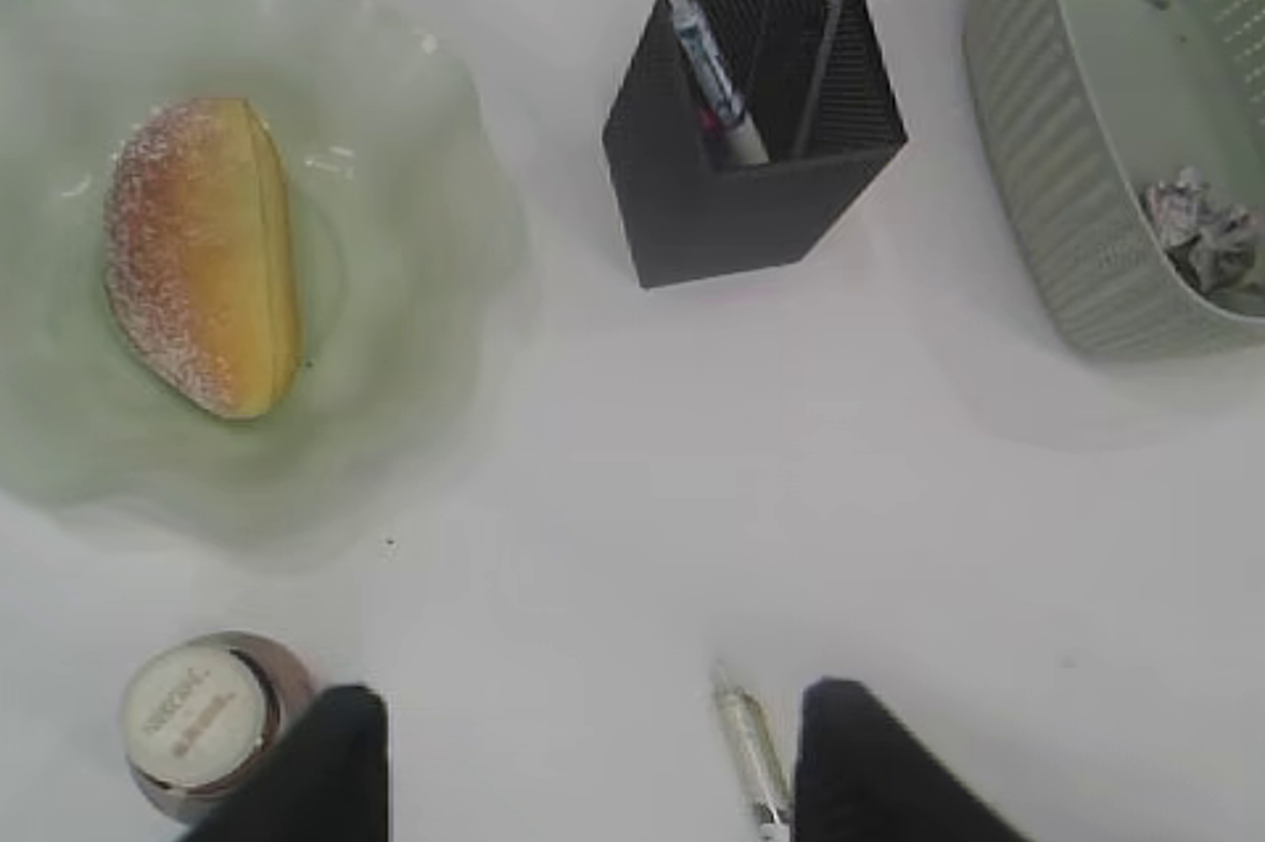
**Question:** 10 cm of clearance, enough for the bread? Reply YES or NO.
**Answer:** YES

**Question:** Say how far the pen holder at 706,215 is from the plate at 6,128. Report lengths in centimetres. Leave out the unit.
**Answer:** 25.2

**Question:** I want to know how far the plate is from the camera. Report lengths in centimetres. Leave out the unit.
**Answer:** 46.8

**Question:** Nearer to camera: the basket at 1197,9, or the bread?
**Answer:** bread

